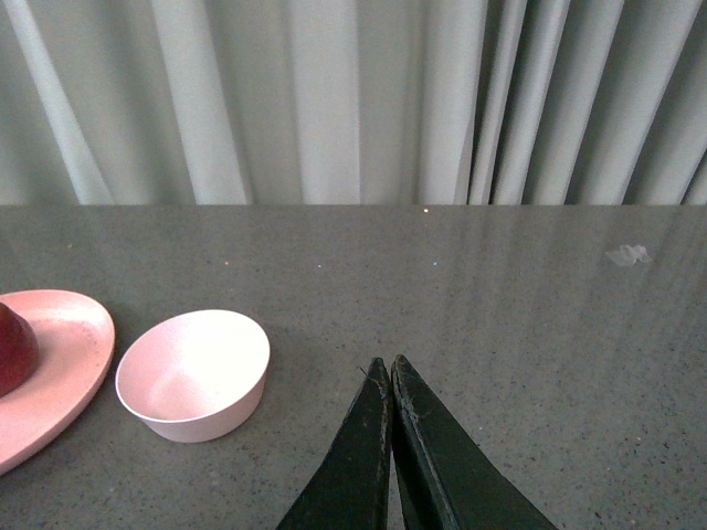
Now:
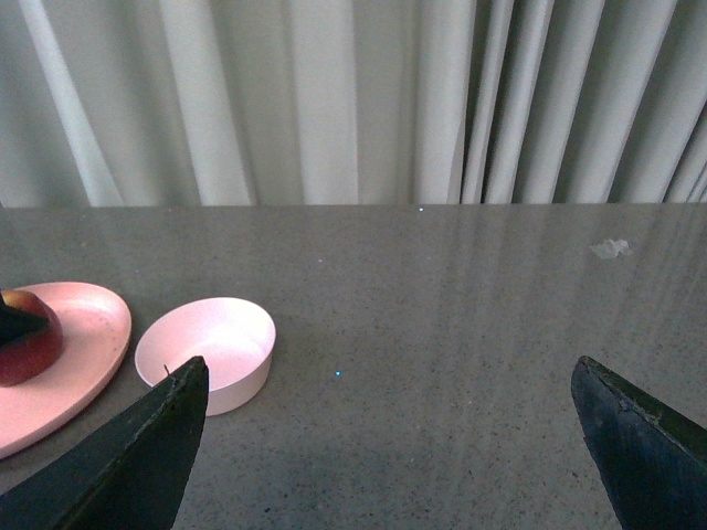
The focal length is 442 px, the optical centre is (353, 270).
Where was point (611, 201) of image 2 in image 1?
[627, 202]
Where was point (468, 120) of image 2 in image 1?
[478, 118]
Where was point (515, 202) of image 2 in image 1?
[526, 203]
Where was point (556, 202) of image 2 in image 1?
[569, 203]
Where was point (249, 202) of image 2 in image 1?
[245, 201]
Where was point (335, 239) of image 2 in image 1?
[335, 242]
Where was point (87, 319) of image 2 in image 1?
[67, 330]
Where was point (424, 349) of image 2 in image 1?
[431, 367]
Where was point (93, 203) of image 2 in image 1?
[81, 201]
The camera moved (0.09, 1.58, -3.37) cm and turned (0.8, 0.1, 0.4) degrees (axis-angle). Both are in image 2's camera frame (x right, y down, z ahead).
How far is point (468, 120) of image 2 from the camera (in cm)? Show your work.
Match in image 1: (478, 118)
Lens distortion: small
With the camera's turn undone = (478, 118) rotated by (-0.8, -0.1, -0.4) degrees = (476, 124)
Shift in x = 476 - 468 = 8 px, too small to triangulate
Depth by eye ~ 64.4 cm
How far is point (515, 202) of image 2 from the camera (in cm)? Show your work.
Match in image 1: (526, 203)
Lens distortion: small
With the camera's turn undone = (526, 203) rotated by (-0.8, -0.1, -0.4) degrees = (524, 208)
Shift in x = 524 - 515 = 9 px, too small to triangulate
Depth by eye ~ 73.1 cm
